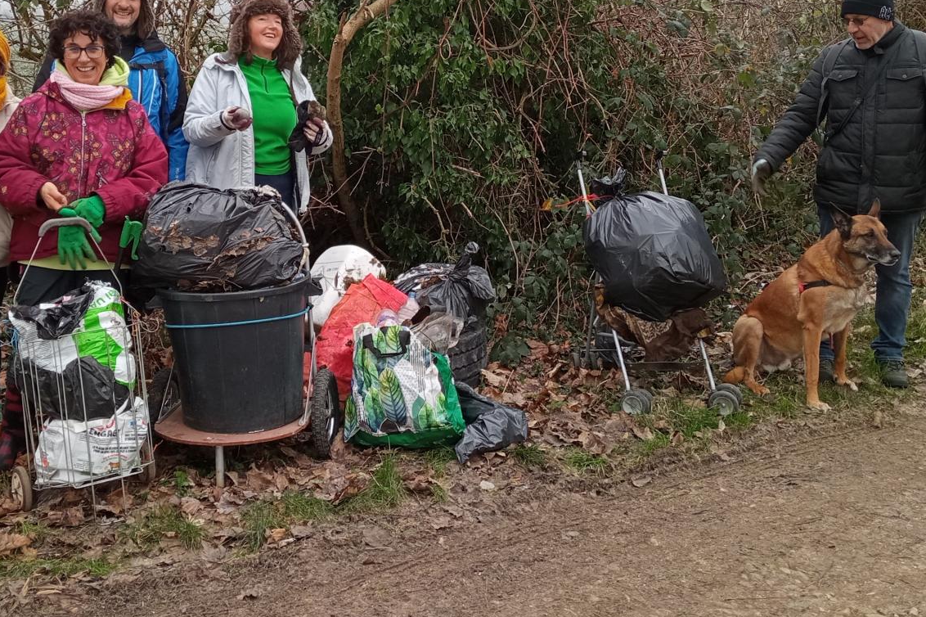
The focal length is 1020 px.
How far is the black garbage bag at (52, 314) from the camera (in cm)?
394.3
